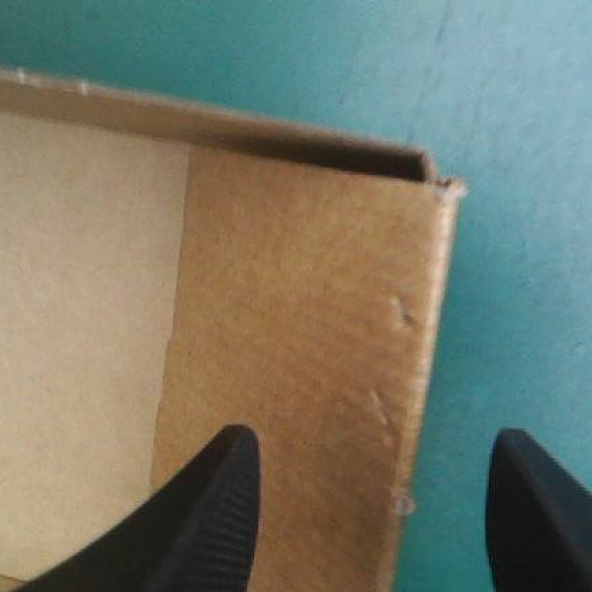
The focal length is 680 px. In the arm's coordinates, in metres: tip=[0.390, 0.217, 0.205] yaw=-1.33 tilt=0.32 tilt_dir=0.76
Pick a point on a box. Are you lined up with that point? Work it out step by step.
Box: pixel (161, 271)
Going straight down, the gripper lands at: (381, 456)
Gap right in the picture ≈ -0.094 m
Gap up in the picture ≈ 0.030 m
Picture right, in the arm's axes = (cos(yaw), sin(yaw)) = (cos(-1.33), sin(-1.33)) = (0.238, -0.971)
Picture up, in the arm's axes = (-sin(yaw), cos(yaw)) = (0.971, 0.238)
Move = gap right · picture right + gap up · picture up = -0.094 · (0.238, -0.971) + 0.030 · (0.971, 0.238) = (0.007, 0.098) m
New position = tip + move = (0.390, 0.217) + (0.007, 0.098) = (0.397, 0.315) m
Length of the move = √(0.007² + 0.098²) = 0.098 m
Lined up (within 0.02 m)? 0.098 ≥ 0.02, so no
